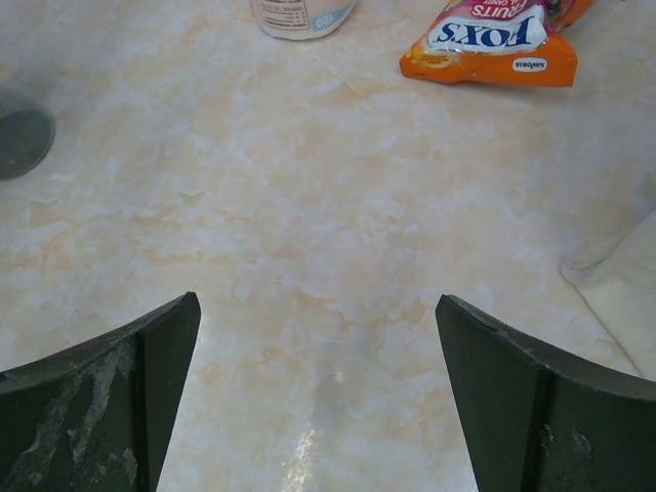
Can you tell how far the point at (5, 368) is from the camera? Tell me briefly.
Depth: 33 centimetres.
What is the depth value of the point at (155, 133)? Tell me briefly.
39 centimetres or so.
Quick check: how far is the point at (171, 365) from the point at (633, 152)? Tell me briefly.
36 centimetres
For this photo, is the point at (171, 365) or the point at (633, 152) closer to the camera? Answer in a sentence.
The nearer one is the point at (171, 365).
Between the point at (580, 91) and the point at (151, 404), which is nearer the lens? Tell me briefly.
Going with the point at (151, 404).
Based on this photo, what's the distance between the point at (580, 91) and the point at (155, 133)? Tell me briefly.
Somewhere around 38 centimetres.
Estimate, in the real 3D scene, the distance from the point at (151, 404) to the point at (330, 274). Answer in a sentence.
That's roughly 21 centimetres.
